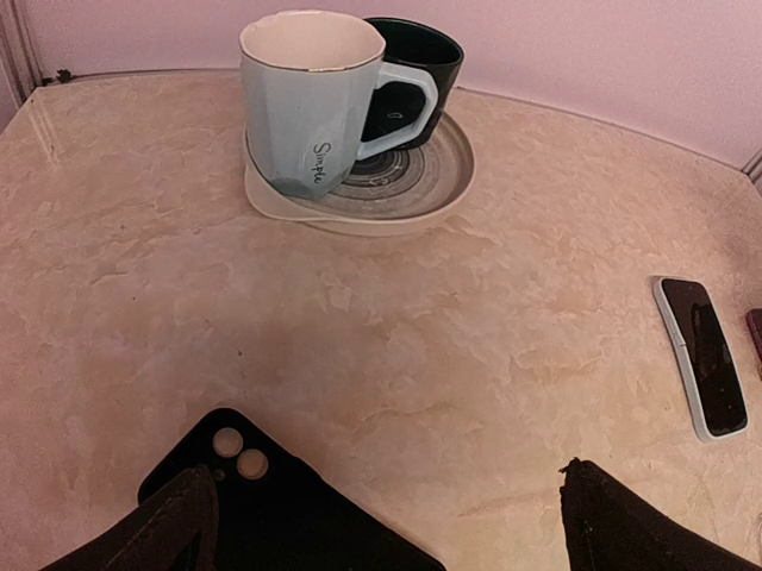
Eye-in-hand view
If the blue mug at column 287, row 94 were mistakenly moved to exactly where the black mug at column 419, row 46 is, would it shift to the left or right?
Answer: right
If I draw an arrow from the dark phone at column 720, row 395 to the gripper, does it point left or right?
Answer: left
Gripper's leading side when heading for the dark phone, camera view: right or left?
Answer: right
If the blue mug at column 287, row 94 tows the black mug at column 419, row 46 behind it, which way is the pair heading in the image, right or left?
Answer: left
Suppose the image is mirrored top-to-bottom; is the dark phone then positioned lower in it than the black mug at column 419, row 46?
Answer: no
